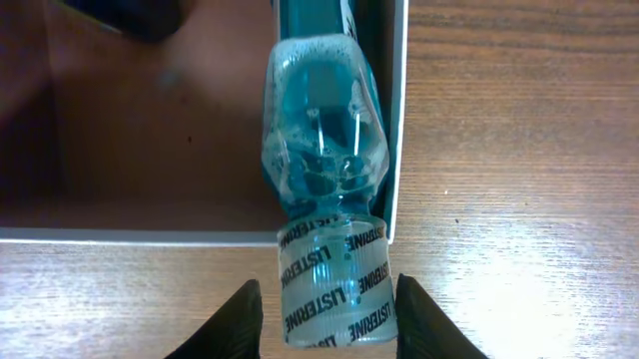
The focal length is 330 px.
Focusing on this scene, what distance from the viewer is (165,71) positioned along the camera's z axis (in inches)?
7.69

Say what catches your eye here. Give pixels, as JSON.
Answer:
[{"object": "clear blue Listerine bottle", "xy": [321, 150]}]

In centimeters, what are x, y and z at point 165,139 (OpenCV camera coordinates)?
(-9.4, -2.5, 20.1)

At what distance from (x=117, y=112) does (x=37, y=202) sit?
67 millimetres

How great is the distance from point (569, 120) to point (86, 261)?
1.065 feet

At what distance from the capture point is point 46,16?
0.192 metres

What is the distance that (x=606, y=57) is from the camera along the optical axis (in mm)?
191

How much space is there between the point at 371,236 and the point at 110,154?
18.8 cm

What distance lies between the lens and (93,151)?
203mm

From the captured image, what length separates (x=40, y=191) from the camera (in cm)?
18.8

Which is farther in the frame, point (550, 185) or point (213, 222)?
point (550, 185)

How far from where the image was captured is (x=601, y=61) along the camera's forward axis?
0.629ft

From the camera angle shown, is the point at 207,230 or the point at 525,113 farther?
the point at 525,113

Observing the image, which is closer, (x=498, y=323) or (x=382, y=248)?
(x=382, y=248)

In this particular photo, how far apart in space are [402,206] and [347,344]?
140mm

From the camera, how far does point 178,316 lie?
221mm

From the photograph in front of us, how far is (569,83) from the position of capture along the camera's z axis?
194 mm

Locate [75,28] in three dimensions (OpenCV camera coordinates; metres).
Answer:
(-0.145, -0.090, 0.192)
